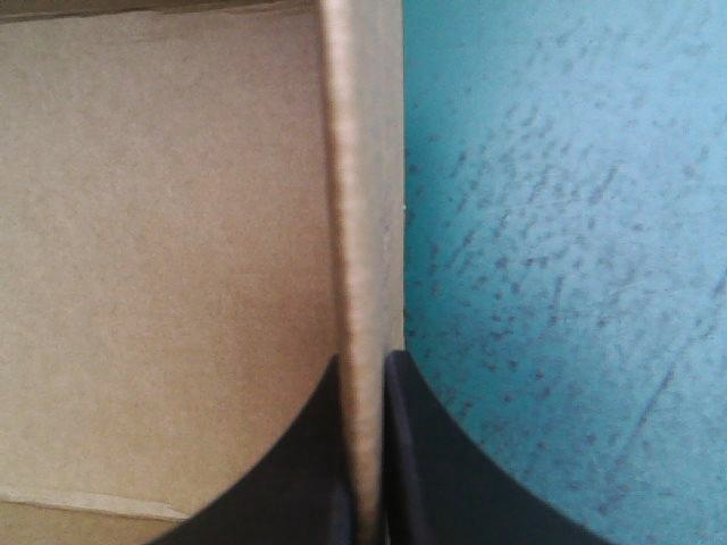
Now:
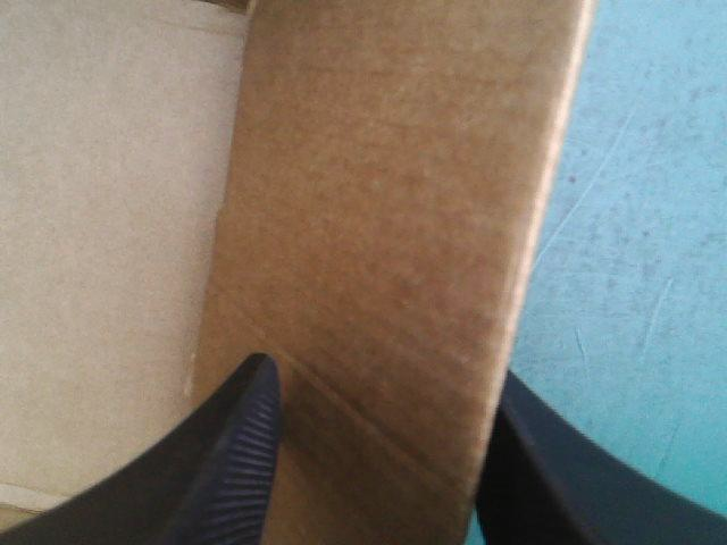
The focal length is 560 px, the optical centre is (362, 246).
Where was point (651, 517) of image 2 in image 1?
on the gripper
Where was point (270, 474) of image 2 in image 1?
on the gripper
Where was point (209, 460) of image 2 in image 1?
on the gripper
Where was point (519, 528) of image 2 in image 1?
on the gripper
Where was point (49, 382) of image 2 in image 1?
hidden
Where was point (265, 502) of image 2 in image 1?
on the gripper
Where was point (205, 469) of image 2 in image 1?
on the gripper
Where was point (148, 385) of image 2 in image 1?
hidden
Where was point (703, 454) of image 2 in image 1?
out of view
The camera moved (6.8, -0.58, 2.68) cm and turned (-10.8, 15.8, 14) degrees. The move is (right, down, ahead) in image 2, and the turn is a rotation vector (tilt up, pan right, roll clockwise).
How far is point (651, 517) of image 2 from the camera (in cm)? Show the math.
Same point in image 1: it moves with the camera, so can't triangulate
Depth: about 6.4 cm
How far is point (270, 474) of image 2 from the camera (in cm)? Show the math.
Same point in image 1: it moves with the camera, so can't triangulate
Depth: about 11.1 cm
